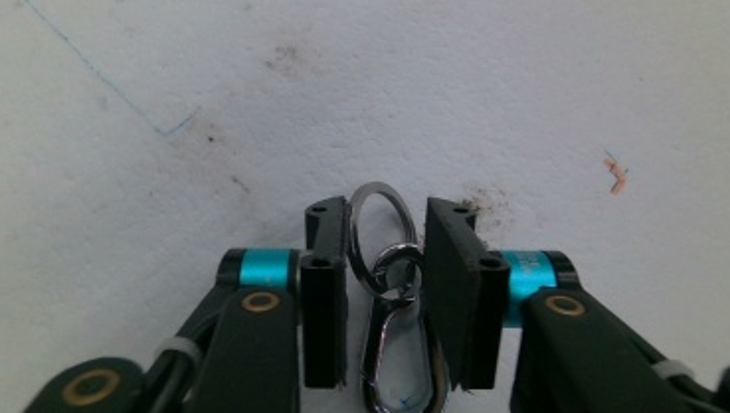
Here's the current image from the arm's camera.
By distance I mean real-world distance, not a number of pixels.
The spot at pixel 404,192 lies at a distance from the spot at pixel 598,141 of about 2.6 inches.
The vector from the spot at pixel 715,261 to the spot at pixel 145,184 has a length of 6.9 inches.
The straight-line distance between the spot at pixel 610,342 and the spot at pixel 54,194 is 5.2 inches.
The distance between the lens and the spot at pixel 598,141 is 5.5 inches.
